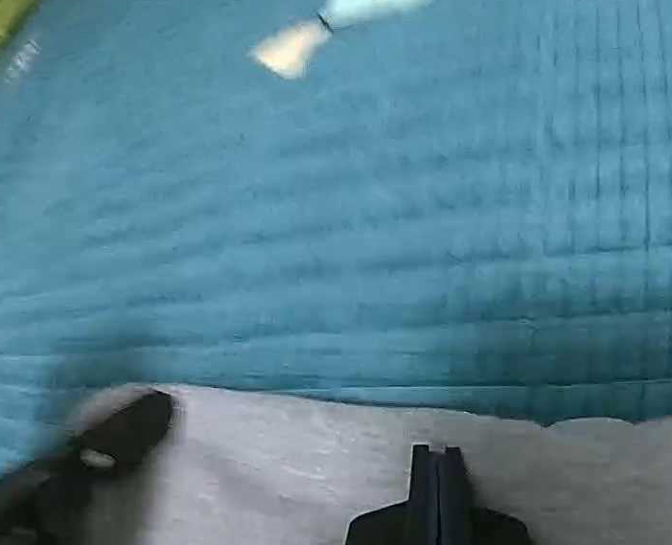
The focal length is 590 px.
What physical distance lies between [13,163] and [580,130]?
419 mm

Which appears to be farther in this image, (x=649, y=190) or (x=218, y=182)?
(x=218, y=182)

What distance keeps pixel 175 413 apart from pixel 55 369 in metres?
0.110

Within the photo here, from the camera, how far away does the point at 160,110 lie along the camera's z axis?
30.4 cm

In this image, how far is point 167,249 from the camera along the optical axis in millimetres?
243

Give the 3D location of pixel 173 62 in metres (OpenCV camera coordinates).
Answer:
(-0.097, -0.123, 0.324)

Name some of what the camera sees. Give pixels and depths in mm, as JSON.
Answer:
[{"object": "grey garment", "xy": [606, 489], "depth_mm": 114}, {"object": "bedspread", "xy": [624, 125], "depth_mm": 154}]

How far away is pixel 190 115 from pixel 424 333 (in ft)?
0.601

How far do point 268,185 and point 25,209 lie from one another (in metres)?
0.237

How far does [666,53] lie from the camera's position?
155 mm

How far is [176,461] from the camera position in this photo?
0.184 meters

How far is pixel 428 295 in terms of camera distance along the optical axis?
0.166 m

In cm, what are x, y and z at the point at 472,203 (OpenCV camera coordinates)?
(3.9, -2.1, 17.0)

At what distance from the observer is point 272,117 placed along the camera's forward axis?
240 mm

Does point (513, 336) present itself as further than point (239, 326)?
No

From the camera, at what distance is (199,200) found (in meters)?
0.243

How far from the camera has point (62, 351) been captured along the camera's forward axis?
0.266 meters

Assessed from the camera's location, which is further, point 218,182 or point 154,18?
point 154,18
